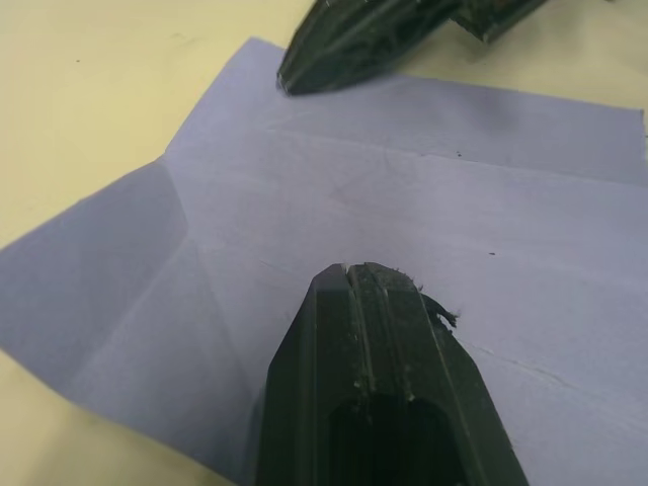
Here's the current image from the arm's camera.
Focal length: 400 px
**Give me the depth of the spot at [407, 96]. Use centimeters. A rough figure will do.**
13 centimeters

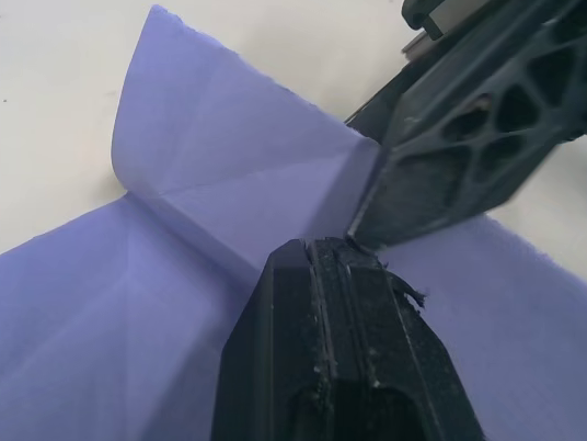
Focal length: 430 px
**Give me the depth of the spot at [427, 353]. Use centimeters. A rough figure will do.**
6 centimeters

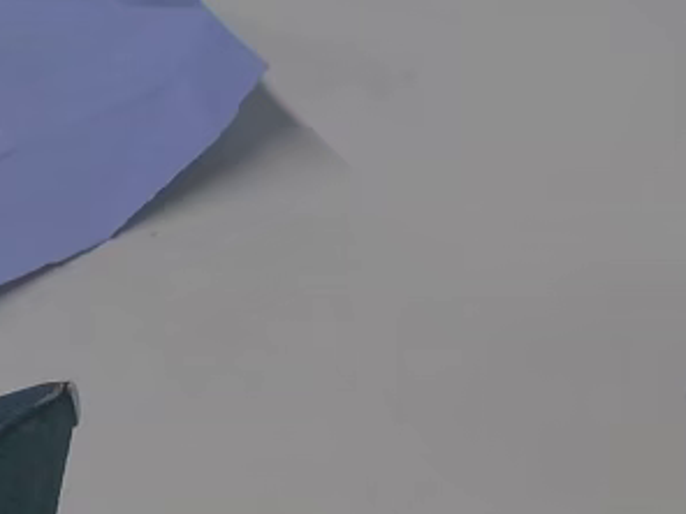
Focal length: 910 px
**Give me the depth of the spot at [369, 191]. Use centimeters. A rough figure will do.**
25 centimeters

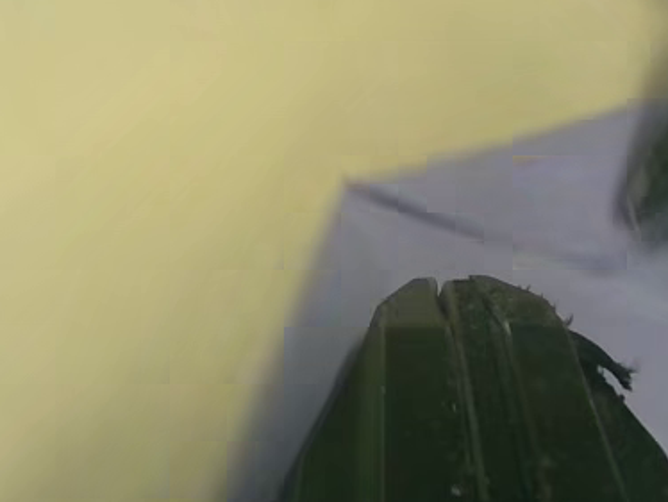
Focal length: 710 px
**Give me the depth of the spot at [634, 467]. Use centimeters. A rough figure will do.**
6 centimeters

